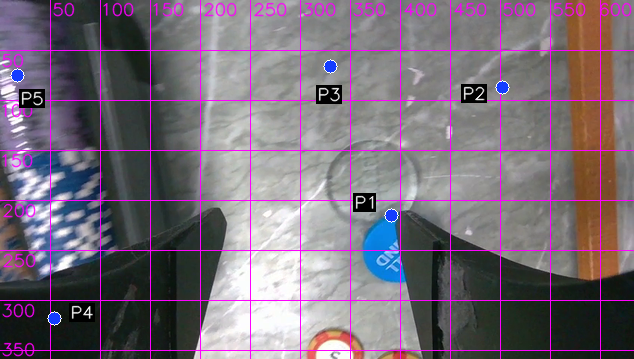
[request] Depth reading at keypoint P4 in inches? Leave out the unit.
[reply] 2.2
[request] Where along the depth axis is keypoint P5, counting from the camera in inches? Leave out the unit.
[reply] 5.7
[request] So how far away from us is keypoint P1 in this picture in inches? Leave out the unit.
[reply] 8.3
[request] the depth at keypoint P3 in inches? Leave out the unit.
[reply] 8.0
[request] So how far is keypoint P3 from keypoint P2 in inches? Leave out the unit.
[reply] 4.2
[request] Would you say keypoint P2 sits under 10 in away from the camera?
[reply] yes
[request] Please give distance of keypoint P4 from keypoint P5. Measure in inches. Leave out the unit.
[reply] 5.8
